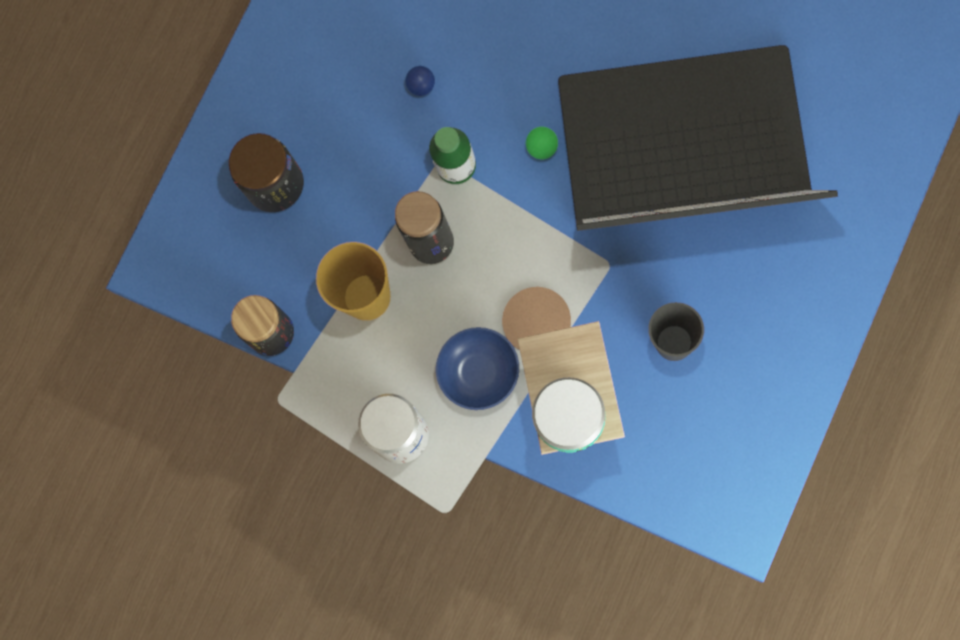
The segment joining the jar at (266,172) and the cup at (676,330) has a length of 0.56m.
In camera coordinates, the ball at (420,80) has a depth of 2.02m.
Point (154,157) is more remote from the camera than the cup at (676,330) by 0.88m.
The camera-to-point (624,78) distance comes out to 2.03m.
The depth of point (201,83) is 2.86m.
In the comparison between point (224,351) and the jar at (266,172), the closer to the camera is the jar at (266,172).
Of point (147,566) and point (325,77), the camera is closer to point (325,77).
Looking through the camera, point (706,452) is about 1.93m away.
